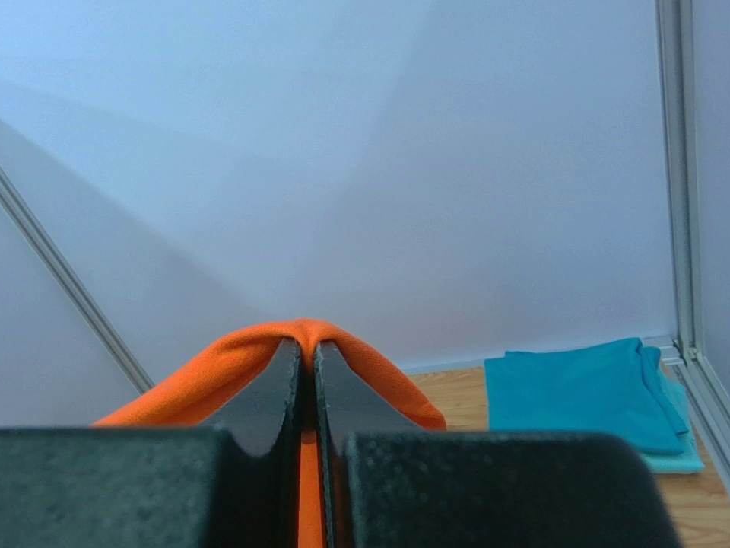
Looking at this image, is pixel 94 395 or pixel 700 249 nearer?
pixel 700 249

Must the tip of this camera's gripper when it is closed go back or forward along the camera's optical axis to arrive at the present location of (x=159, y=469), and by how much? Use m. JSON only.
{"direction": "back", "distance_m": 0.118}

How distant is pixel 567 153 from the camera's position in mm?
776

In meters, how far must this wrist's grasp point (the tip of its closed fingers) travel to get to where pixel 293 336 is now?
0.020

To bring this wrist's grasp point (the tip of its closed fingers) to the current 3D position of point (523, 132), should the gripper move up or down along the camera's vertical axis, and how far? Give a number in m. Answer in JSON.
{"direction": "up", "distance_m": 0.231}

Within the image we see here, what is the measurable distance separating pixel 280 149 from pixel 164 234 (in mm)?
323

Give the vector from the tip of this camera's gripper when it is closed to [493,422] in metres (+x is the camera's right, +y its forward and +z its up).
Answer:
(0.207, 0.609, -0.206)

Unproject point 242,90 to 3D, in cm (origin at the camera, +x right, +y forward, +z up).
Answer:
(-20.1, 77.9, 29.9)

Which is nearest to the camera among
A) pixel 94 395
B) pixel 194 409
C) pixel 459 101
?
pixel 194 409

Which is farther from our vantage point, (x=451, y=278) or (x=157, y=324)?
(x=157, y=324)

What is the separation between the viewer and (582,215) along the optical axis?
0.830m

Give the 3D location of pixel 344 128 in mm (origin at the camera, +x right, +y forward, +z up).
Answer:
(-35, 795, 236)

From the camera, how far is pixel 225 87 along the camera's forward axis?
778 mm

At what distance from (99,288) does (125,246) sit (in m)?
0.161

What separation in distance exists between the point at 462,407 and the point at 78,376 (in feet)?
2.739

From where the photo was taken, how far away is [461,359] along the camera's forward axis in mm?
1032

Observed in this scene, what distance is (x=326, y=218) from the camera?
89.4cm

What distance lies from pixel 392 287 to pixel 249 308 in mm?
318

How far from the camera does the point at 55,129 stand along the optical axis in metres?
0.858

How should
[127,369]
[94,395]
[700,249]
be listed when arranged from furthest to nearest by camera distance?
[127,369] → [94,395] → [700,249]

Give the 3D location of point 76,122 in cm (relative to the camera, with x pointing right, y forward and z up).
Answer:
(-53.0, 84.3, 27.9)

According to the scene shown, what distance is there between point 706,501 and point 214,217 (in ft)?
2.838

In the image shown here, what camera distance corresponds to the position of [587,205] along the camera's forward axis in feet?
2.684

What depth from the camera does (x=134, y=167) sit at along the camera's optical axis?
2.895 ft

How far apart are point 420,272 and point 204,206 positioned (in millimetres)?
429

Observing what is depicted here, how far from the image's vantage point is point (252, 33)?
2.383 ft

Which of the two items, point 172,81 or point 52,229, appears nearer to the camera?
point 172,81
